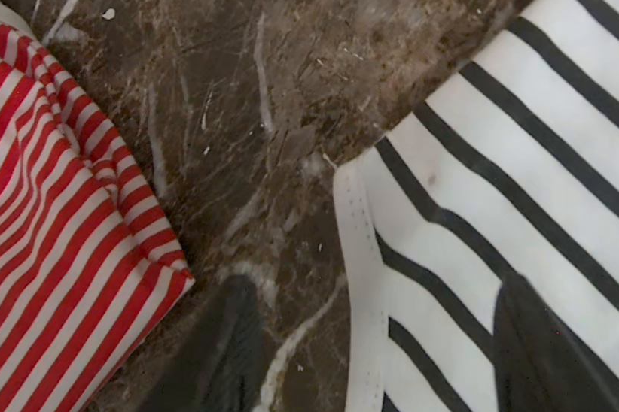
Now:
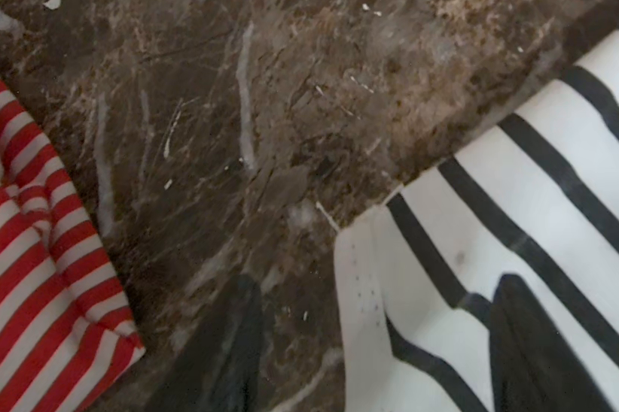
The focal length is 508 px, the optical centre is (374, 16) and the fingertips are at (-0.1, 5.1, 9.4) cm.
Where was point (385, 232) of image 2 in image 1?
[373, 166]
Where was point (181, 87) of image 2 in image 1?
[211, 71]
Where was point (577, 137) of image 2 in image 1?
[524, 76]
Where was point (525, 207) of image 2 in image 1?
[485, 137]
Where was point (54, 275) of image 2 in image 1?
[121, 224]
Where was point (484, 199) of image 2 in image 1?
[450, 132]
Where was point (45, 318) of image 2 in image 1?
[116, 255]
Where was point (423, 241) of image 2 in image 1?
[403, 171]
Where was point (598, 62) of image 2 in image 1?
[536, 12]
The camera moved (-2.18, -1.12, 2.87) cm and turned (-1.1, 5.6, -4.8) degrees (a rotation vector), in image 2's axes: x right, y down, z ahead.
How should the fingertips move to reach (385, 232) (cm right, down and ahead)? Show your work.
Match in image 1: (373, 166)
Lens distortion: small
With the camera's turn undone = (373, 166) rotated by (1.1, -5.6, 4.8) degrees = (311, 154)
Shift in y = 154 - 232 = -78 px
Pixels from centre = 154 - 16 = 138 px
Depth = (focal length * move down - pixels from centre * move ahead) / shift = (508 * (-1.12) - 138 * 2.87) / (-78) = (-568.96 - 396.06) / (-78) = -965.02 / (-78) = 12.4 cm
Right of the camera: about 0.3 cm
Down from the camera: about 4.9 cm
From the fingertips = (right, down, depth) - fingertips = (0.3, 4.9, 12.4) - (-0.1, 5.1, 9.4) = (0.4, -0.2, 3.0) cm
Between the fingers? no
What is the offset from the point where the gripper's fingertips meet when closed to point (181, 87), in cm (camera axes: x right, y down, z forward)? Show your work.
Match in image 1: (211, 71)
Lens distortion: small
With the camera's turn undone = (211, 71) rotated by (1.1, -5.6, 4.8) degrees = (151, 47)
Shift in y = 47 - 87 = -40 px
Pixels from centre = 47 - 16 = 31 px
Depth = (focal length * move down - pixels from centre * move ahead) / shift = (508 * (-1.12) - 31 * 2.87) / (-40) = (-568.96 - 88.97) / (-40) = -657.93 / (-40) = 16.4 cm
Right of the camera: about -6.2 cm
Down from the camera: about 2.1 cm
From the fingertips = (right, down, depth) - fingertips = (-6.2, 2.1, 16.4) - (-0.1, 5.1, 9.4) = (-6.1, -3.0, 7.0) cm
Between the fingers? no
